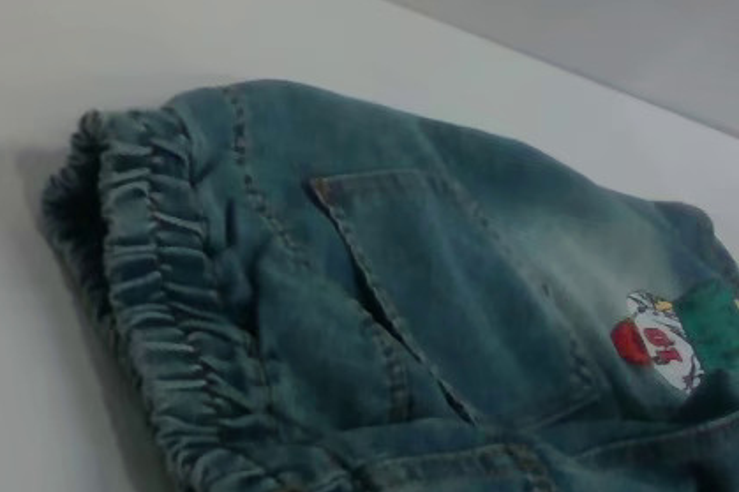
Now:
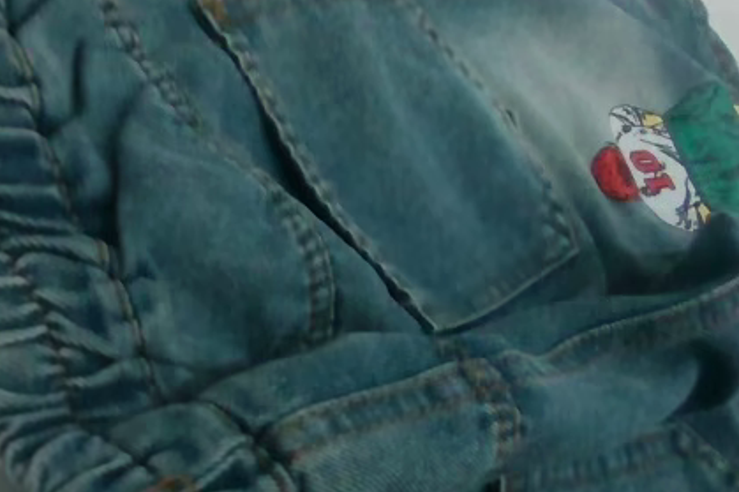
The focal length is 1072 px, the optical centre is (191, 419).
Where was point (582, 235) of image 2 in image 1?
[603, 384]
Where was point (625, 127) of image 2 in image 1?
[640, 308]
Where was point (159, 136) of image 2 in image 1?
[284, 269]
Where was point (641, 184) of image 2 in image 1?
[653, 354]
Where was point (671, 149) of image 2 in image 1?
[679, 329]
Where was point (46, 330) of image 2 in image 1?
[206, 384]
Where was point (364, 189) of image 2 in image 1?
[429, 327]
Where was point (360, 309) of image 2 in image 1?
[427, 411]
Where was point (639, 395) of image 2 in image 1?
out of view
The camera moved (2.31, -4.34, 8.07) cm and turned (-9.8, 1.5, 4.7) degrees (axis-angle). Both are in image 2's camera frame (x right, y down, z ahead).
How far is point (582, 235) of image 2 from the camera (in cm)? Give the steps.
Match in image 1: (603, 384)
Lens distortion: small
Without the rotation = (603, 384) rotated by (9.8, -1.5, -4.7) degrees = (568, 166)
Disparity in y = 166 - 235 = -69 px
Pixels from centre = 166 - 419 = -253 px
Depth = (focal length · move down - pixels from centre · move ahead) / disparity = (1072 · (-4.34) - (-253) · 8.07) / (-69) = (-4652.48 - (-2041.71)) / (-69) = -2610.77 / (-69) = 37.8 cm
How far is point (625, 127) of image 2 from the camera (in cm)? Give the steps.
Match in image 1: (640, 308)
Lens distortion: small
Without the rotation = (640, 308) rotated by (9.8, -1.5, -4.7) degrees = (604, 83)
Disparity in y = 83 - 127 = -44 px
Pixels from centre = 83 - 419 = -336 px
Depth = (focal length · move down - pixels from centre · move ahead) / disparity = (1072 · (-4.34) - (-336) · 8.07) / (-44) = (-4652.48 - (-2711.52)) / (-44) = -1940.96 / (-44) = 44.1 cm
